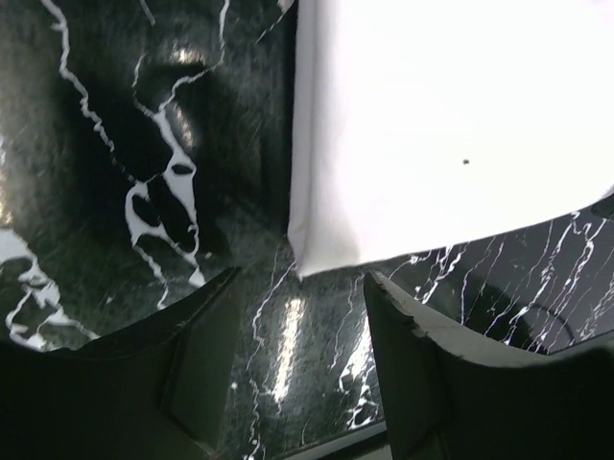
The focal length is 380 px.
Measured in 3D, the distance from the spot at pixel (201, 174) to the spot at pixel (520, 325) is 31.7cm.
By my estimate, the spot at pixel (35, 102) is 10.4cm from the camera.
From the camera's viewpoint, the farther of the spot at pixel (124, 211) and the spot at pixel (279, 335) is the spot at pixel (279, 335).
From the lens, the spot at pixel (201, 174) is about 13.5cm away.
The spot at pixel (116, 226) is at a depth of 13.0cm.
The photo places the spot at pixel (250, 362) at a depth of 19.3cm.
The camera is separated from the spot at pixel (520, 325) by 33.0cm.
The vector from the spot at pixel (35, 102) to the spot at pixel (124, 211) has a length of 4.0cm.
